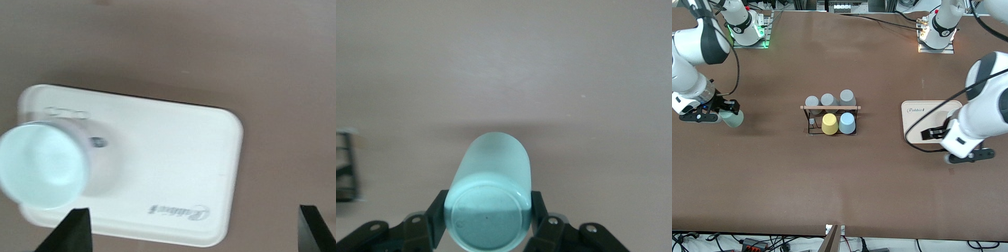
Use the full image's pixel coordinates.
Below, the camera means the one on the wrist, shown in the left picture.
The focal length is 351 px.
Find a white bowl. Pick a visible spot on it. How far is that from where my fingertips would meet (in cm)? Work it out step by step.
Where the fingertips would meet: pixel (196, 213), depth: about 16.4 cm
White bowl: pixel (40, 163), depth: about 49.1 cm
Ahead = object depth - fingertip depth = 49.1 - 16.4 = 32.7 cm
Right of the fingertips: about -24.2 cm
Down from the fingertips: about 5.4 cm
Total distance = sqrt(ahead^2 + right^2 + down^2) = sqrt(32.7^2 + (-24.2)^2 + 5.4^2) = 41.0 cm
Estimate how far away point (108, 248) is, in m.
0.541
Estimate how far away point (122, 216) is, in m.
0.524
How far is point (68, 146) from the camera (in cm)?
48.2
